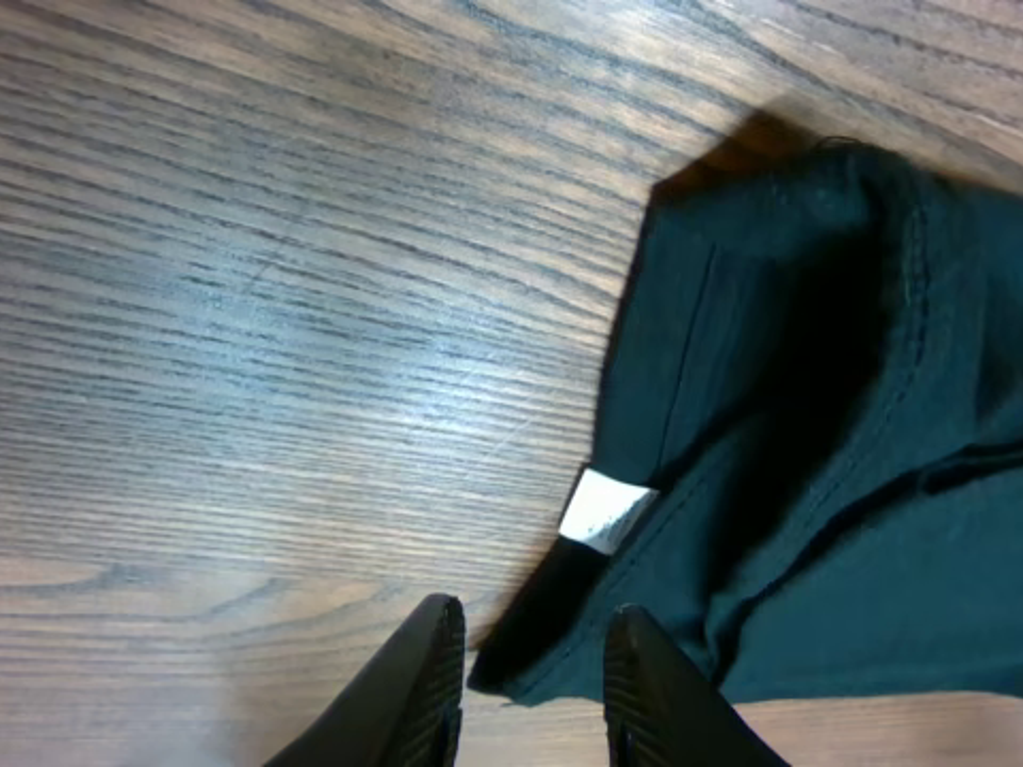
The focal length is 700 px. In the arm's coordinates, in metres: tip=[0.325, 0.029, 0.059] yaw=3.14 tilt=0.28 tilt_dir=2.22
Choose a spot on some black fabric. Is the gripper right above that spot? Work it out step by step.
Black fabric: pixel (870, 429)
Going straight down, the gripper lands at: (480, 344)
Error right in the picture ≈ 0.084 m
Error up in the picture ≈ -0.017 m
Picture right, in the arm's axes = (cos(yaw), sin(yaw)) = (cos(3.14), sin(3.14)) = (-1.000, 0.002)
Picture up, in the arm's axes = (-sin(yaw), cos(yaw)) = (-0.002, -1.000)
Move = error right × picture right + error up × picture up = 0.084 × (-1.000, 0.002) + (-0.017) × (-0.002, -1.000) = (-0.084, 0.017) m
New position = tip + move = (0.325, 0.029) + (-0.084, 0.017) = (0.241, 0.046) m
Length of the move = √((-0.084)² + 0.017²) = 0.086 m
Lined up (within 0.02 m)? 0.086 ≥ 0.02, so no
